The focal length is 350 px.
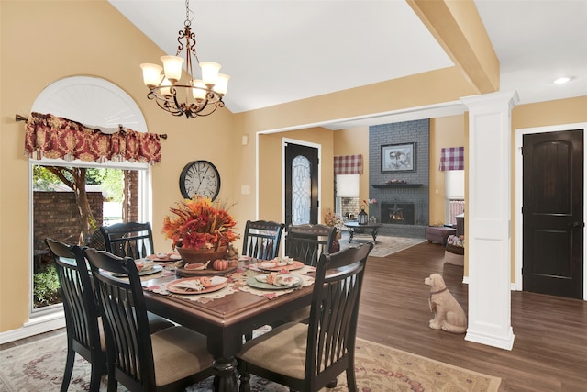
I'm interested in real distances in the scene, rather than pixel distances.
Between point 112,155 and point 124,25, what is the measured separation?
1479 millimetres

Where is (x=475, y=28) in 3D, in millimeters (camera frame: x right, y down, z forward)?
(1105, -1018, 2129)

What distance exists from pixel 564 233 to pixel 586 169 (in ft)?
2.54

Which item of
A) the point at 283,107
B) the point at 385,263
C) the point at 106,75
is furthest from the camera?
the point at 385,263

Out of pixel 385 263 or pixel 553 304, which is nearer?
pixel 553 304

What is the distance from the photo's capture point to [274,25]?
3504 mm

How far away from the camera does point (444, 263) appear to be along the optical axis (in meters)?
6.04

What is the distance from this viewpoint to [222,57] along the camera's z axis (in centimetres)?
413

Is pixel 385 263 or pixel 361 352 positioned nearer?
pixel 361 352

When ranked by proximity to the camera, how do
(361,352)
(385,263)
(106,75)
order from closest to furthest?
1. (361,352)
2. (106,75)
3. (385,263)

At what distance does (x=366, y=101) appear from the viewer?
156 inches

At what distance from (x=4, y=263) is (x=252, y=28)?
3169mm

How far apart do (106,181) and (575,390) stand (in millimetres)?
4523

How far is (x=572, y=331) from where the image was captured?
10.4ft

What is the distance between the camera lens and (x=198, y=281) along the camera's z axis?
6.28 ft

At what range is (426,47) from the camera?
3.27 m

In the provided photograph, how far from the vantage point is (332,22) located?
329 cm

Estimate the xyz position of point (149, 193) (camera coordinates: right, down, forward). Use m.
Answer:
(-1.73, -0.03, 4.21)

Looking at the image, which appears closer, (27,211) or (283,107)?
(27,211)

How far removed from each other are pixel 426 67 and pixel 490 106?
0.84 meters

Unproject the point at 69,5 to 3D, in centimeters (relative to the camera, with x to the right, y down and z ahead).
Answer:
(-219, -186, 342)

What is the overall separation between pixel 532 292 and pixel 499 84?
2725 mm

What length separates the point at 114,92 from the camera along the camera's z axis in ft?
12.5
